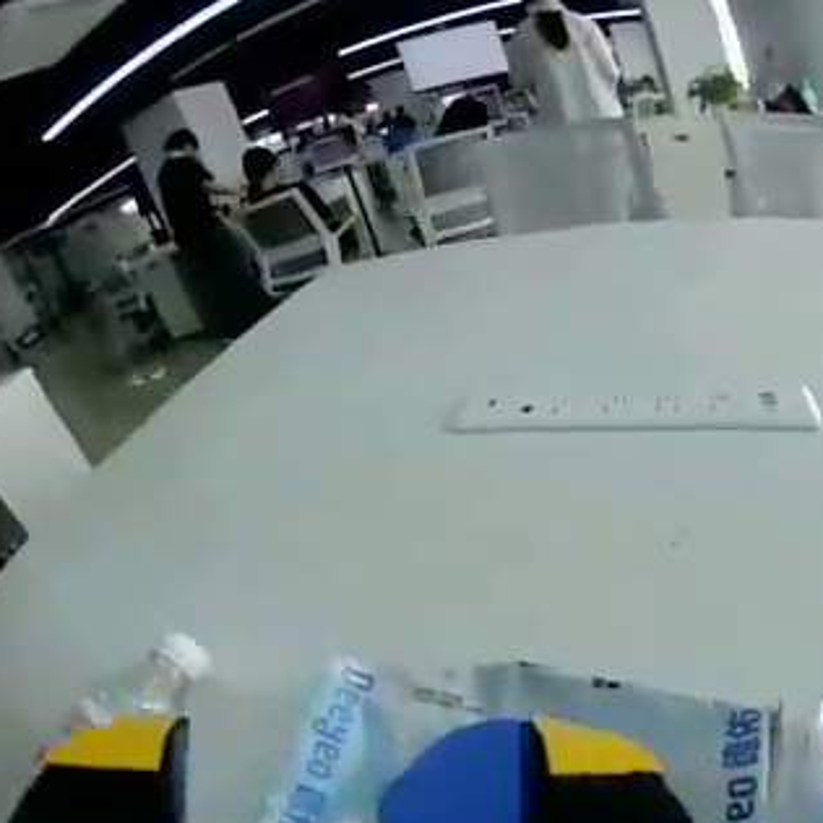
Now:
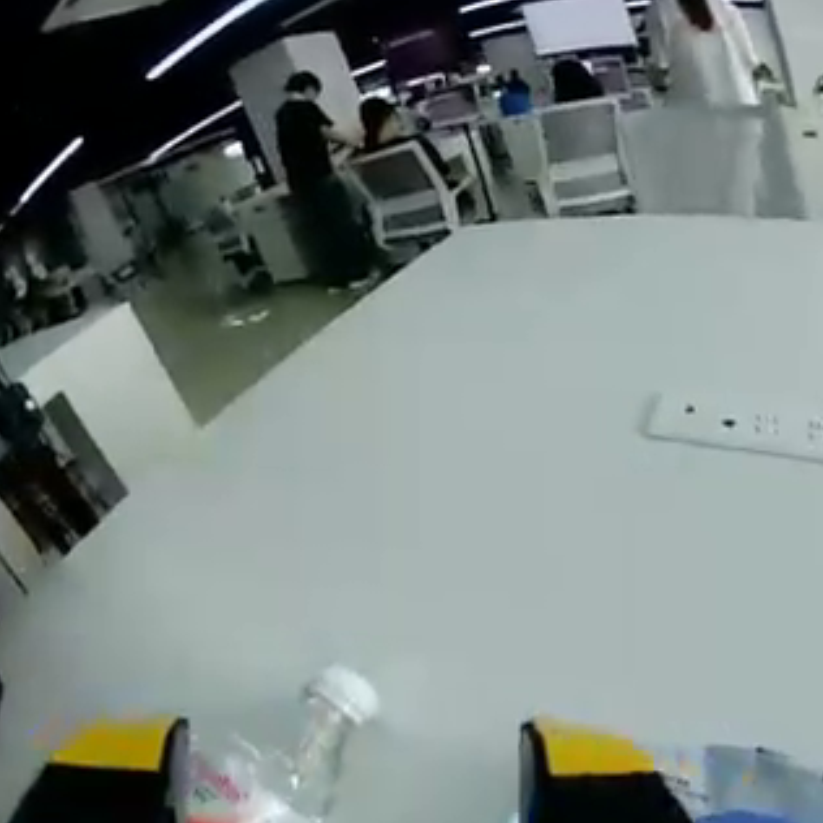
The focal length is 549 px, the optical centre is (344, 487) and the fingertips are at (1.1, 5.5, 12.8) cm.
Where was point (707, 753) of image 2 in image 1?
[475, 672]
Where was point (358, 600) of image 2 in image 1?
[205, 590]
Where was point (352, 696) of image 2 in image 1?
[187, 655]
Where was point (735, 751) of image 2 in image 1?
[501, 667]
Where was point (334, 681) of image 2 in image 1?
[174, 644]
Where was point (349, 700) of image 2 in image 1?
[184, 658]
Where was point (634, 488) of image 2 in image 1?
[436, 473]
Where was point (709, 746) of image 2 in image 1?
[478, 665]
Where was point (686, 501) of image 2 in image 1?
[481, 477]
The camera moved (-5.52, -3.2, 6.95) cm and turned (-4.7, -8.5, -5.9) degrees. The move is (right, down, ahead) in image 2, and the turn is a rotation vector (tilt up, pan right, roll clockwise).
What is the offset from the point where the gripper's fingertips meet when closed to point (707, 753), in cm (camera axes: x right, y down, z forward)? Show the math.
In image 1: (475, 672)
Lens distortion: too large to triangulate
Depth ≈ 16.3 cm
Right of the camera ≈ 14.4 cm
Down from the camera ≈ 10.6 cm
Offset = (right, down, depth) - fingertips = (14.4, 10.6, 16.3) - (1.1, 5.5, 12.8) = (13.3, 5.1, 3.5) cm
Would closing now pinch that exact spot? no
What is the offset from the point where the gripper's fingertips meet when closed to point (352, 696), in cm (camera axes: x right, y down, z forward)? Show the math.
In image 1: (187, 655)
Lens distortion: small
Without the rotation = (187, 655) rotated by (4.7, 8.5, 5.9) degrees = (261, 590)
Disparity in y = 590 - 696 = -106 px
Pixels from centre = 590 - 487 = 103 px
Depth = (focal length × move down - pixels from centre × move ahead) / disparity = (549 × (-3.2) - 103 × 6.95) / (-106) = (-1756.8 - 715.85) / (-106) = -2472.65 / (-106) = 23.3 cm
Right of the camera ≈ 0.4 cm
Down from the camera ≈ 9.4 cm
Offset = (right, down, depth) - fingertips = (0.4, 9.4, 23.3) - (1.1, 5.5, 12.8) = (-0.7, 3.9, 10.5) cm
Would closing now pinch that exact spot? no
